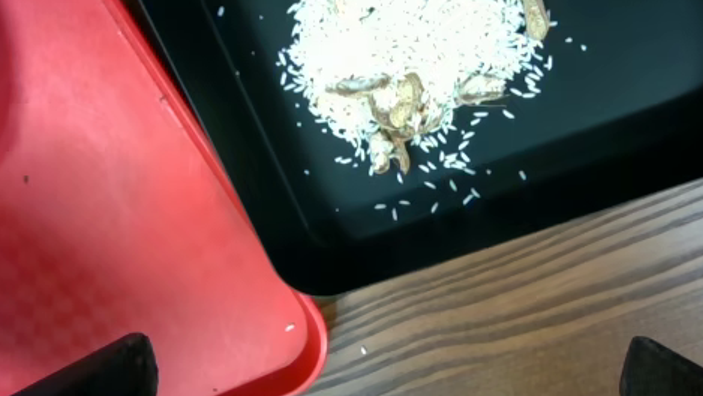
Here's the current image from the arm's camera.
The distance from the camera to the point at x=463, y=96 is 0.240 m.
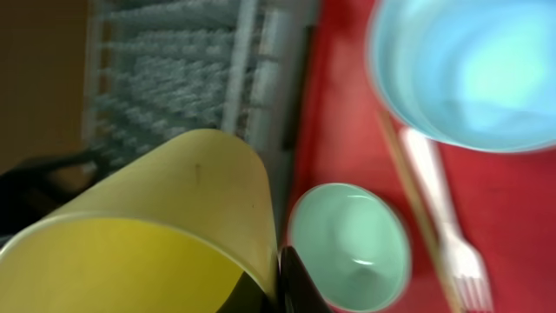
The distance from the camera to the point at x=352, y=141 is 0.304 m.
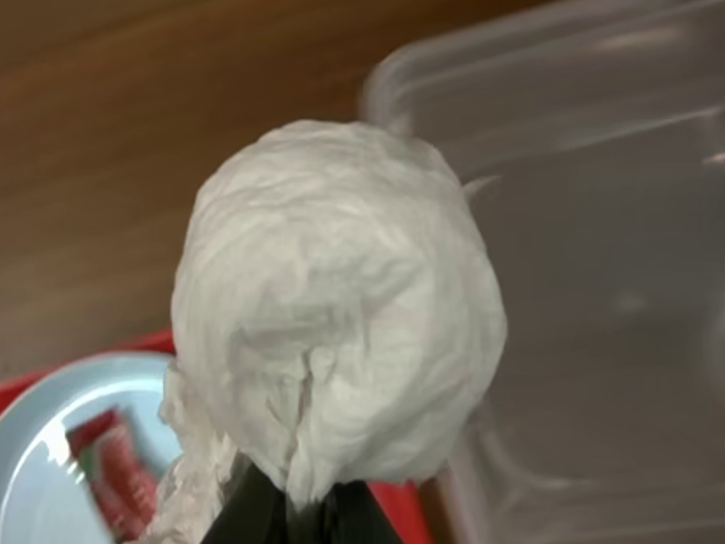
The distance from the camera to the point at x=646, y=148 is 0.272 m.
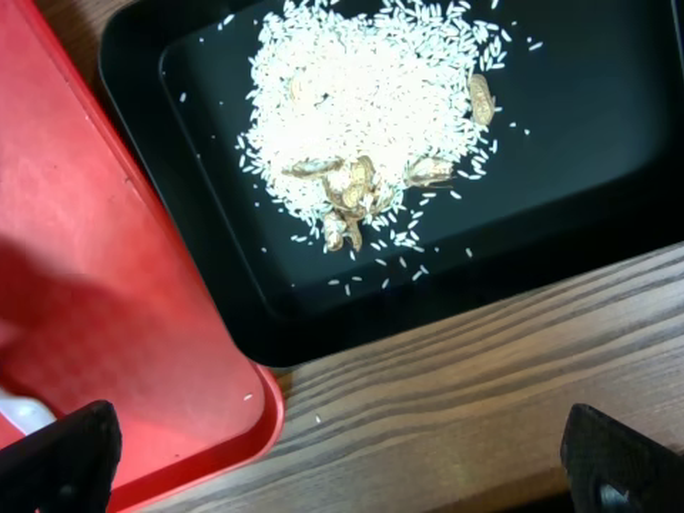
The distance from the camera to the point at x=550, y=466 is 0.303 m.
